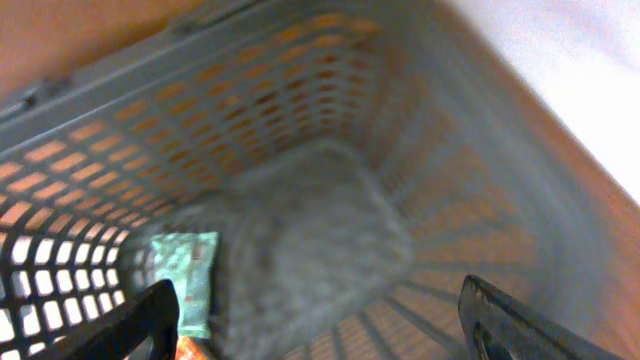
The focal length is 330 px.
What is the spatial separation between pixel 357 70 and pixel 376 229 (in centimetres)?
21.1

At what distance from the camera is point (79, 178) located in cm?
29.8

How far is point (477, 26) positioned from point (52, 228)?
26.21 inches

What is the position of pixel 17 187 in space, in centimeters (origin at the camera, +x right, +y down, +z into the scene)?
(-25.3, 0.6, 26.7)

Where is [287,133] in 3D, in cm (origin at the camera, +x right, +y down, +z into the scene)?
(-4.2, -5.9, 40.8)

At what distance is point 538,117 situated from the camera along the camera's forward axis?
511mm

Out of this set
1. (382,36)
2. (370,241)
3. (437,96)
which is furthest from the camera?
(370,241)

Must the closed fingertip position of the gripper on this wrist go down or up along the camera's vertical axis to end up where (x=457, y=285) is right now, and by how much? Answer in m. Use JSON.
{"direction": "down", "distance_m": 0.059}

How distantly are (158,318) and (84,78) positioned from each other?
0.207m

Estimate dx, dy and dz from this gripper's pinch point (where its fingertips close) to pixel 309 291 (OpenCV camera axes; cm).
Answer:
(-1.4, 10.8, 31.9)

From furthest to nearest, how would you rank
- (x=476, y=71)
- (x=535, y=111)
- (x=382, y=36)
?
(x=535, y=111) → (x=382, y=36) → (x=476, y=71)

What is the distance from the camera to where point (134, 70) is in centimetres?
22.3

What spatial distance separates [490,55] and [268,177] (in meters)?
0.427

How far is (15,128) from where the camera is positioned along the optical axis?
222mm

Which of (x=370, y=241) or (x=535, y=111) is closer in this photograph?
(x=370, y=241)

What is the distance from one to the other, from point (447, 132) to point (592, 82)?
1.138ft

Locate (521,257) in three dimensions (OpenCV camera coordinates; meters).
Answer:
(0.133, 0.051, 0.214)

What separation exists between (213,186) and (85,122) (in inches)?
7.96

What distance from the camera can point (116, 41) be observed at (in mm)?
278

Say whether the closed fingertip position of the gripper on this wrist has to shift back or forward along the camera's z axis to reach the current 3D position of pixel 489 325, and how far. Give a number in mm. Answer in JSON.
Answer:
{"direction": "back", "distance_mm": 17}

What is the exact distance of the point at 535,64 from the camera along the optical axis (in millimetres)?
496

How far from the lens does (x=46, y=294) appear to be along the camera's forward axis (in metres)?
0.312

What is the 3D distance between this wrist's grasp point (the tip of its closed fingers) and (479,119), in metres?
0.169

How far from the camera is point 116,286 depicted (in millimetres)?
400

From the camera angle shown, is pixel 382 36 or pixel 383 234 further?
pixel 383 234

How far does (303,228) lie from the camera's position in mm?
437

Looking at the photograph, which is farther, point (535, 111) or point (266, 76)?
point (535, 111)
